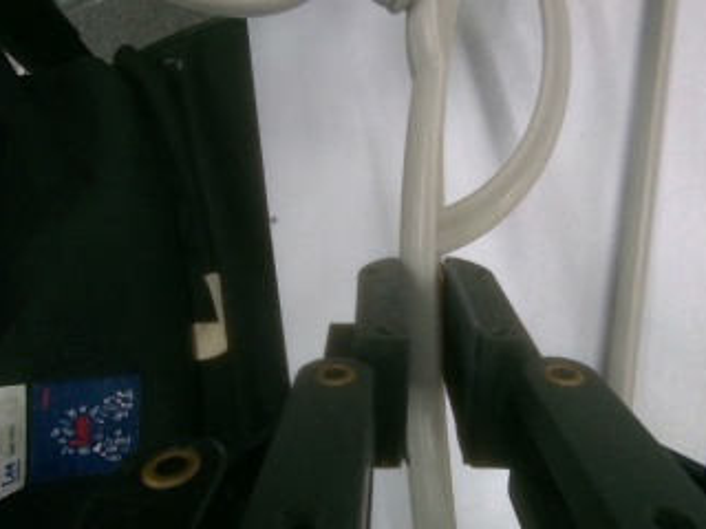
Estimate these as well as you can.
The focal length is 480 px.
> Where in the image can you see a blue label?
(84, 430)
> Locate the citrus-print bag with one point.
Not found.
